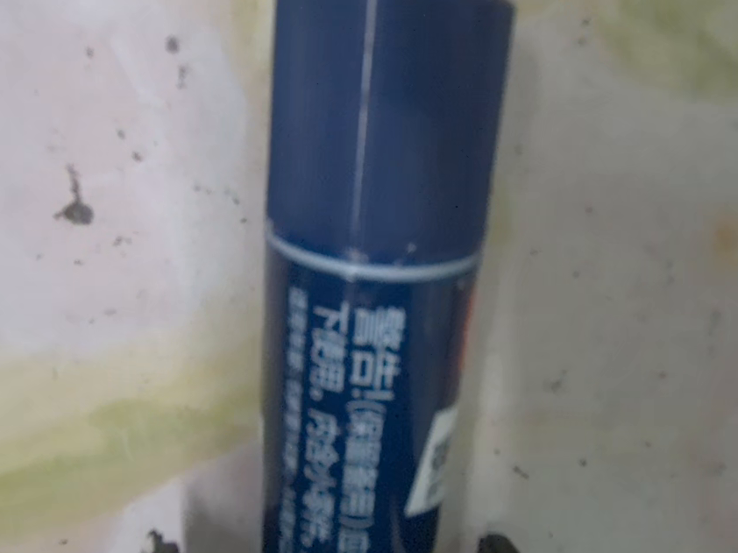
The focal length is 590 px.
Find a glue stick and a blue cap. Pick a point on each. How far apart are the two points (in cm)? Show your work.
Glue stick: pixel (370, 292), depth ≈ 6.2 cm
Blue cap: pixel (370, 212), depth ≈ 6.0 cm
Difference across the image ≈ 0.8 cm
Depth difference = 6.2 - 6.0 = 0.2 cm
Distance = √(difference across the image² + depth difference²) = √(0.8² + 0.2²) = 0.8 cm
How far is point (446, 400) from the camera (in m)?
0.069
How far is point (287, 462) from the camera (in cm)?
7.1
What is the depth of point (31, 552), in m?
0.103
